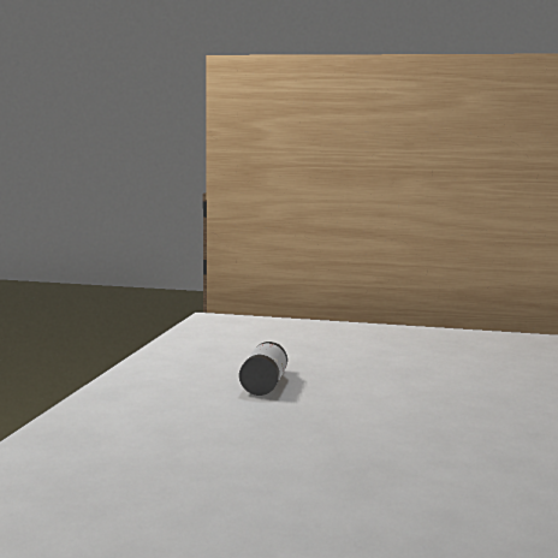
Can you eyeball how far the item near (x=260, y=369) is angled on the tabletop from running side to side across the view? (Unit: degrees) 80 deg.
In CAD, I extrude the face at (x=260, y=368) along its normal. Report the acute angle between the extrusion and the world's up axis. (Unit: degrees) 90 deg.
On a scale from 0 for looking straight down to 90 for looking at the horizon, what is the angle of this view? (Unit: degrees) 80 deg.
